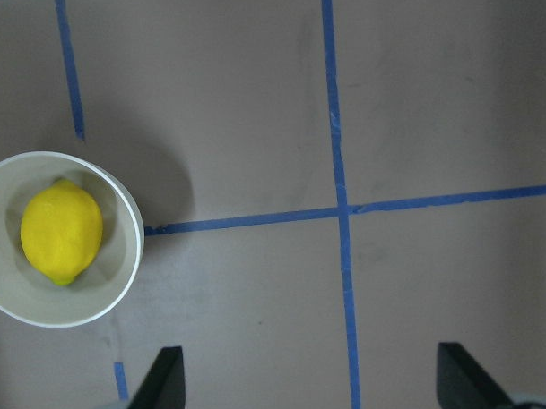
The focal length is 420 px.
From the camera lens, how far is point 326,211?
0.41 meters

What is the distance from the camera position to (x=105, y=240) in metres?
0.41

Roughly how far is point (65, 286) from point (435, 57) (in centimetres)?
40.8

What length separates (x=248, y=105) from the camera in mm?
393

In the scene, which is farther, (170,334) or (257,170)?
(170,334)

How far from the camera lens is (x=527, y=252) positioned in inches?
16.40

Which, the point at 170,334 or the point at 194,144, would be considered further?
the point at 170,334

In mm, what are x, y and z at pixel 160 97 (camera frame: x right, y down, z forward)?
(-106, -100, 392)

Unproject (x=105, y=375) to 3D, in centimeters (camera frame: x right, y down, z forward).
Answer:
(-17.7, 18.0, 44.0)

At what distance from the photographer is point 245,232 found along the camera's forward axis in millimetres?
413

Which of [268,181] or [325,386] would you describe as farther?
[325,386]

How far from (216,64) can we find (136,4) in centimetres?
8.9

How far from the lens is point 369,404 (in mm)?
445

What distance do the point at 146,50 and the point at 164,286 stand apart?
229 mm

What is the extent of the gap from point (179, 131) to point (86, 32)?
0.397 feet

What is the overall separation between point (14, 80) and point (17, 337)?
0.852 feet

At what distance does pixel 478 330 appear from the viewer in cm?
43.1

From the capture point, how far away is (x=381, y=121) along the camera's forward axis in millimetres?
395

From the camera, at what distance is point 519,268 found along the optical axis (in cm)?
41.9

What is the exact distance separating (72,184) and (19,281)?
10.0 cm

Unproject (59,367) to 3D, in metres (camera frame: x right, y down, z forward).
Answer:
(-0.224, 0.172, 0.439)
